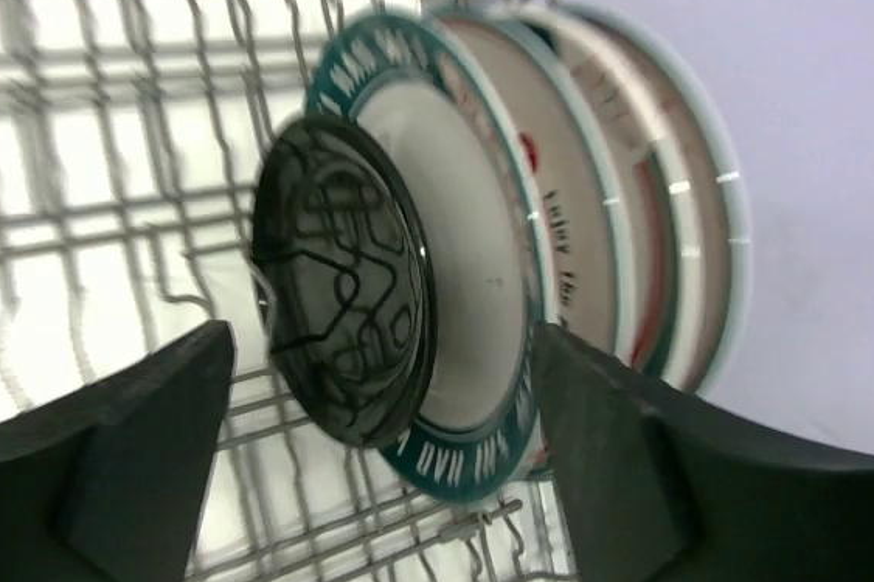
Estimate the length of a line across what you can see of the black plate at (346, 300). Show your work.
Actual size ≈ 13.8 cm
Opposite edges: (312, 114), (377, 448)
Apparent size = sqrt((377 - 312)^2 + (448 - 114)^2) = 340 px
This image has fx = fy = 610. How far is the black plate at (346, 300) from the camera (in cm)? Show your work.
Distance = focal length * actual size / apparent size = 610 * 13.8 / 340 = 24.8 cm
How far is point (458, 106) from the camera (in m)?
0.210
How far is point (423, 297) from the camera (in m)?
0.213
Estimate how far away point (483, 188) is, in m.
0.207
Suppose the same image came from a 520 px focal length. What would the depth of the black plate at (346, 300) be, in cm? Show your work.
Distance = focal length * actual size / apparent size = 520 * 13.8 / 340 = 21.1 cm
